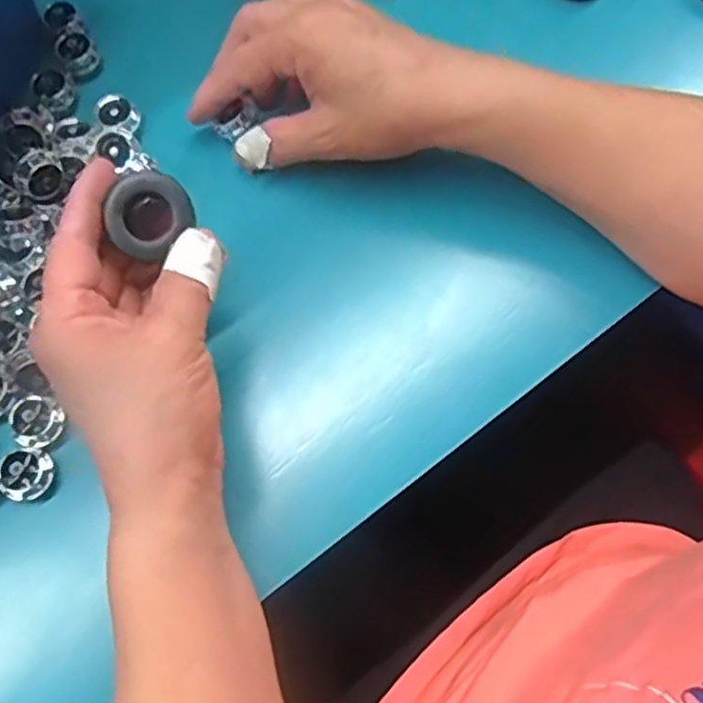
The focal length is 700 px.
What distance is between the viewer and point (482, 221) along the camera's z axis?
0.358 m

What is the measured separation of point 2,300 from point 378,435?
19.5cm

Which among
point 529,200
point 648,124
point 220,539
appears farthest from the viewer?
point 529,200

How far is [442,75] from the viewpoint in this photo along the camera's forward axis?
12.84 inches

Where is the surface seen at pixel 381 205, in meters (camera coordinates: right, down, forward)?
(0.014, -0.073, 0.365)

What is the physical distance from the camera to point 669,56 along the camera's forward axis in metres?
0.453

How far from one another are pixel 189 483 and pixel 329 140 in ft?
0.601

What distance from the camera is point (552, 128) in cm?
32.3

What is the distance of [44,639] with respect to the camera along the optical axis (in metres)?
0.447

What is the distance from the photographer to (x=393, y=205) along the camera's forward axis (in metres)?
0.364

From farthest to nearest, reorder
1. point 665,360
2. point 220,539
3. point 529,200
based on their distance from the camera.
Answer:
point 665,360
point 529,200
point 220,539

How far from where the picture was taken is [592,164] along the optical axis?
1.069 feet

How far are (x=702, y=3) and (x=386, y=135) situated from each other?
229mm

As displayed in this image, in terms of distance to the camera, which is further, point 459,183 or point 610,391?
point 610,391

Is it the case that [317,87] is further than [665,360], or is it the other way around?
[665,360]

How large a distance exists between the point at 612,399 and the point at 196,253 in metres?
0.425

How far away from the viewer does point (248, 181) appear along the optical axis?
0.386 meters

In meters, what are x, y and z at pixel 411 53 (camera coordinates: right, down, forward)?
(0.026, -0.132, 0.329)

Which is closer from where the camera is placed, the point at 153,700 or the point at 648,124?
the point at 153,700

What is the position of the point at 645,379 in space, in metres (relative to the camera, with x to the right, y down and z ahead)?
(0.240, 0.025, 0.588)

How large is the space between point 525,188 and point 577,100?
4.7cm

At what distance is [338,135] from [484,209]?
8.0 cm

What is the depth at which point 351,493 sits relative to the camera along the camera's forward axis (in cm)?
32.8
